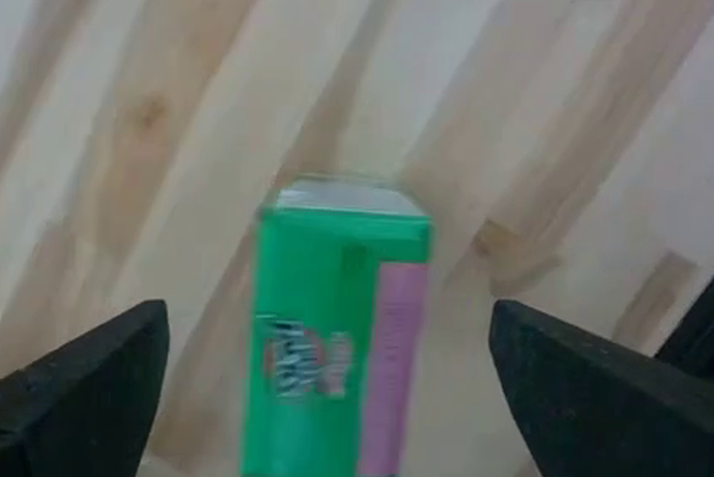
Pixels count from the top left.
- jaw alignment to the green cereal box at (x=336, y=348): Right by 0.00 meters and down by 0.02 meters.
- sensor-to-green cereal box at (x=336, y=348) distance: 0.13 meters.
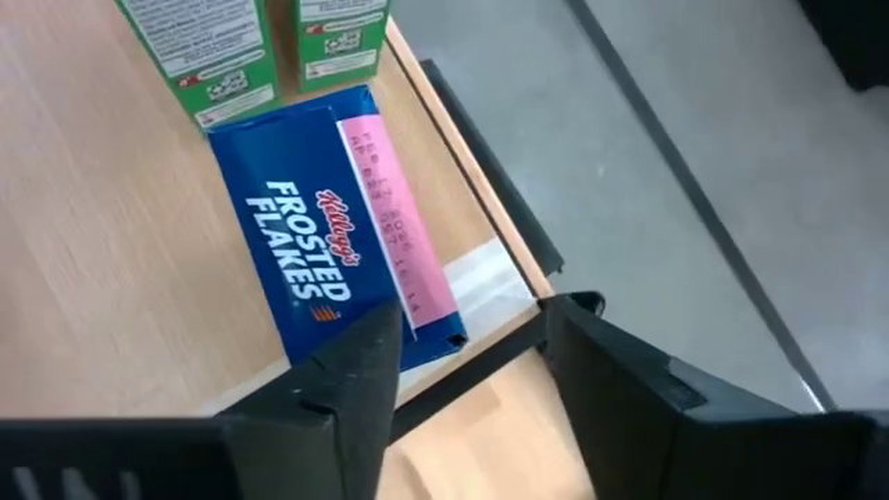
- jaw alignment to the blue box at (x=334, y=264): Left by 0.04 meters and up by 0.01 meters.
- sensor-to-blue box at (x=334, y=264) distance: 0.11 meters.
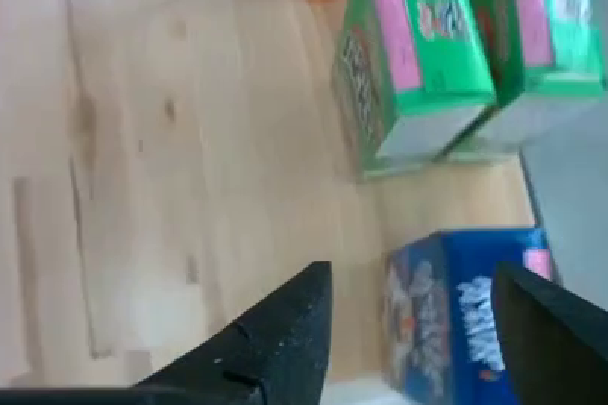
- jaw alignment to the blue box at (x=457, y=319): Right by 0.02 meters and down by 0.04 meters.
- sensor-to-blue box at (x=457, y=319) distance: 0.18 meters.
